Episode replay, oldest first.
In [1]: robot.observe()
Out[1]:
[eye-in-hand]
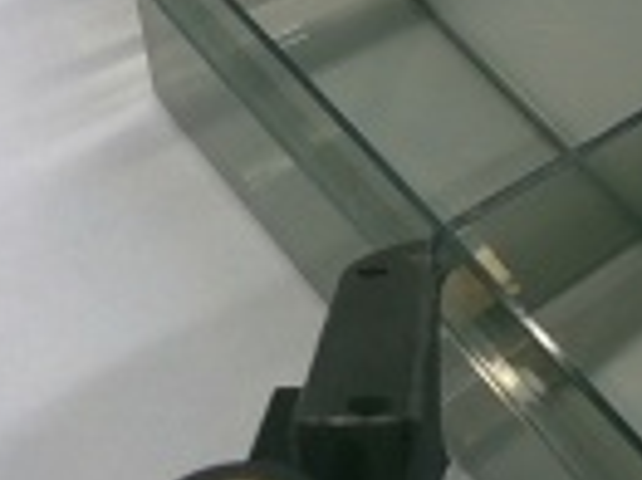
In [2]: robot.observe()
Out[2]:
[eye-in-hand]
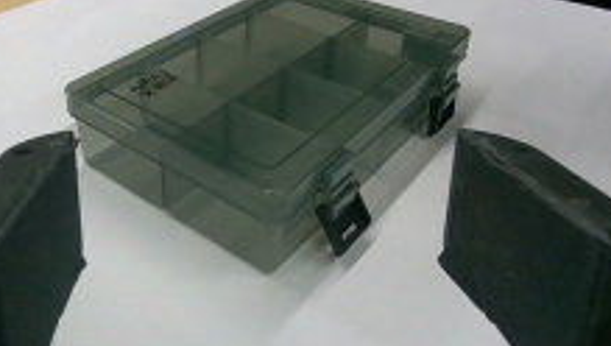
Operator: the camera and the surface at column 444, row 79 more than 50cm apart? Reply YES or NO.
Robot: NO
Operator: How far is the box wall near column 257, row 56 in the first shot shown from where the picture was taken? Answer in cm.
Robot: That's 10.3cm.
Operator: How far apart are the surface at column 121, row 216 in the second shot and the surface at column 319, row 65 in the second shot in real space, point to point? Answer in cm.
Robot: Roughly 14.8cm in a straight line.
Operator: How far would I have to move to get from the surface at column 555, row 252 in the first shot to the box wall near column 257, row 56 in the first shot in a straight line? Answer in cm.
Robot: About 4.2cm, straight-line.
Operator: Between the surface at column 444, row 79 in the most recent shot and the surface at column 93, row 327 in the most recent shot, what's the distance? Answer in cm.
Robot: 22.0cm or so.
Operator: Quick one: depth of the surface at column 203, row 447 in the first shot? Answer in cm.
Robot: Around 13.4cm.
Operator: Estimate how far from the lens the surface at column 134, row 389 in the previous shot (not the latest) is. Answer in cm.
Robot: It's roughly 13.9cm from the lens.
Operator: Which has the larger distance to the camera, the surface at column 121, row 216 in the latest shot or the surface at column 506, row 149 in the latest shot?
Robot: The surface at column 121, row 216 in the latest shot is the more distant one.
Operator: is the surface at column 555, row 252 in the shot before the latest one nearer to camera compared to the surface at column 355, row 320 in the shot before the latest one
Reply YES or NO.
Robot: NO
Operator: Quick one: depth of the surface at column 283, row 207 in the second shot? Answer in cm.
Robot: Maybe 24.0cm.
